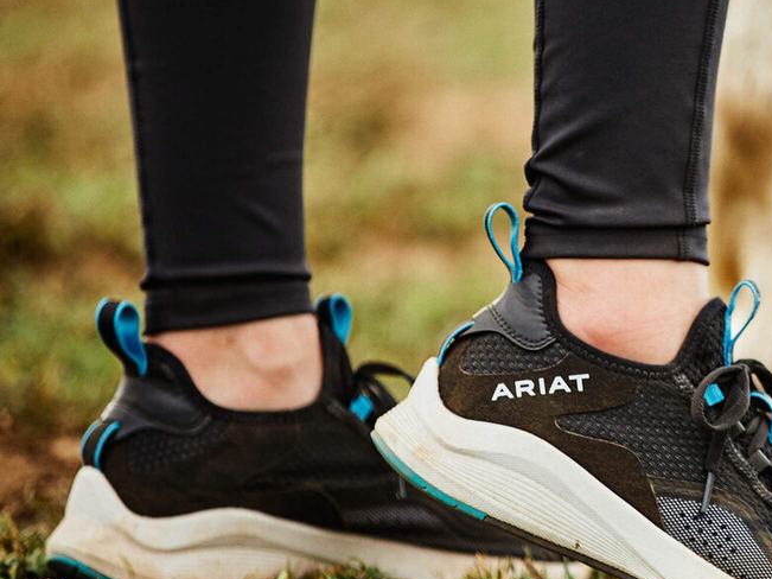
How wide is the blue pull loop at (732, 311), for grasping purposes?
Answer: About 0.5 inches.
